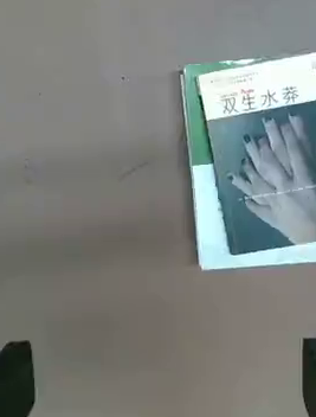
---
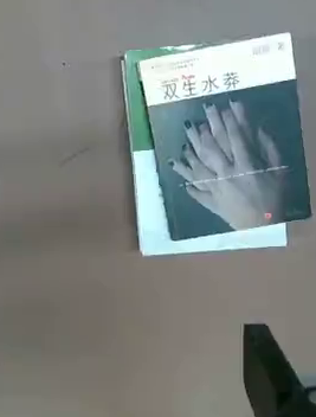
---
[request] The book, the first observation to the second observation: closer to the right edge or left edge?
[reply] left edge
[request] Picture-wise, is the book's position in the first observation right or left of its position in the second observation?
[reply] right
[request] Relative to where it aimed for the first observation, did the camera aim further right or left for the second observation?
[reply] right
